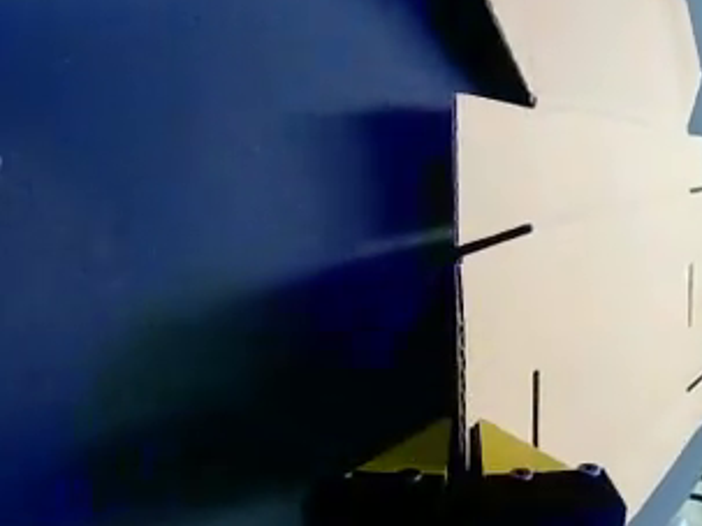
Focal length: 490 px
Work out whether the table near (x=72, y=165) or the flat box near (x=594, y=258) is the more distant one. Reply in plain English. Answer: The flat box is more distant.
I need the actual distance from the flat box near (x=594, y=258) to the spot at pixel (x=638, y=149), not the on-screen one. Reply in plain English. Answer: They're about 6.9 centimetres apart.
Answer this for the image: the spot at pixel (x=126, y=497) closer to the camera than the spot at pixel (x=638, y=149)? (Y/N) Answer: Y
Give the depth of the spot at pixel (x=635, y=272) relative to the camera. Reply in plain English. Answer: About 19.2 centimetres from the camera.
How far into the scene is the spot at pixel (x=369, y=279), counting from the camera? Reply in plain English. Answer: Its depth is about 12.8 centimetres.
From where the camera is, is the spot at pixel (x=332, y=31) the more distant one compared to the spot at pixel (x=564, y=390)? (Y/N) Answer: N
